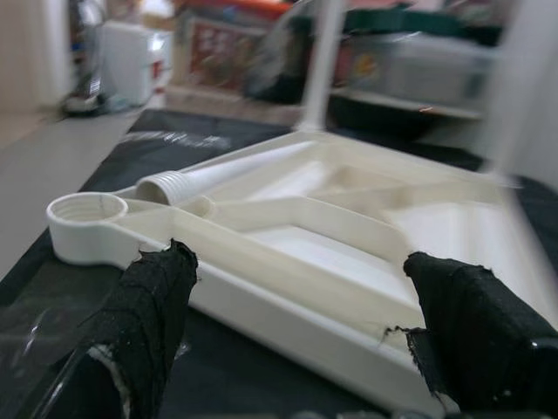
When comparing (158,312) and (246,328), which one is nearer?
(158,312)

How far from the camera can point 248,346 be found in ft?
0.750

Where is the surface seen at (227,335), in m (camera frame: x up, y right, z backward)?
(-0.083, -0.036, -0.234)

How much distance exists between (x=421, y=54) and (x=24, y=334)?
88.5 cm

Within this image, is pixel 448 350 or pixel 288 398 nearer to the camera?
pixel 448 350

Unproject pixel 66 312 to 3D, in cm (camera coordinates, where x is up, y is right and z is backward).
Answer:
(-6.7, -13.9, -22.8)

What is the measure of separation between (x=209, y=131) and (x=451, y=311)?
0.666m

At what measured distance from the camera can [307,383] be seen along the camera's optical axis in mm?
211

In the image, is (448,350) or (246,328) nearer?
(448,350)

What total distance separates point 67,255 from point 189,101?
35.74 inches

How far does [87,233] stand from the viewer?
258 mm

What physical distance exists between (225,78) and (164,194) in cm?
90.4

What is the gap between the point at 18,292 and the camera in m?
0.236

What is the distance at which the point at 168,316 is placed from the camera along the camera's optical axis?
82mm

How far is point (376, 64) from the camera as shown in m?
0.888

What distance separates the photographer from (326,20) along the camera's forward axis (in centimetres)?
62.5

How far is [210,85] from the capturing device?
3.642 ft
